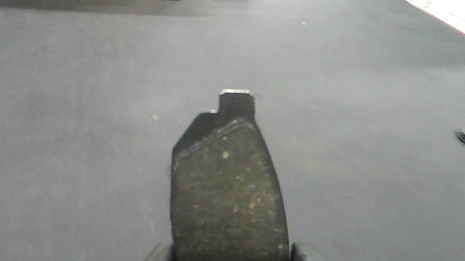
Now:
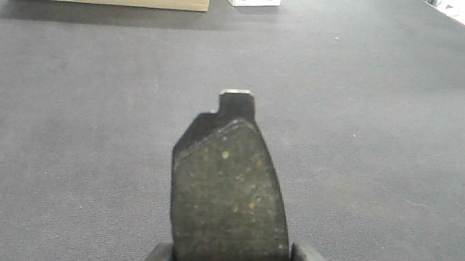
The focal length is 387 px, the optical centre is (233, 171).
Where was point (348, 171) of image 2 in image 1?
[307, 136]
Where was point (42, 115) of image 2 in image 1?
[23, 90]
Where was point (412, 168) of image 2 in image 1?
[364, 133]
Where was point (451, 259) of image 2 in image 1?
[392, 204]
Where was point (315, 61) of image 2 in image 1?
[282, 43]
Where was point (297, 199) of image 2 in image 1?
hidden
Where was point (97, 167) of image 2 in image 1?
[76, 134]
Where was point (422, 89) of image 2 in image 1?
[380, 67]
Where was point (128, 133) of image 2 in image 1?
[105, 105]
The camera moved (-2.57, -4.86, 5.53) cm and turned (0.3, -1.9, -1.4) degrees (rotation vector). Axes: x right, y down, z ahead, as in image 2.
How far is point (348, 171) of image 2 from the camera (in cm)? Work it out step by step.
In image 1: (307, 136)
Lens distortion: small
Corrected for the turn = (307, 136) rotated by (-0.3, 1.9, 1.4) degrees = (321, 140)
Disparity in y = 140 - 171 = -31 px
Pixels from centre = 140 - 171 = -31 px
Depth = (focal length * move down - pixels from centre * move ahead) / disparity = (387 * (-4.86) - (-31) * 5.53) / (-31) = (-1880.82 - (-171.43)) / (-31) = -1709.39 / (-31) = 55.1 cm
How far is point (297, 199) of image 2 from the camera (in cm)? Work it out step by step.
In image 1: hidden, so can't triangulate
Estimated depth: about 49.3 cm
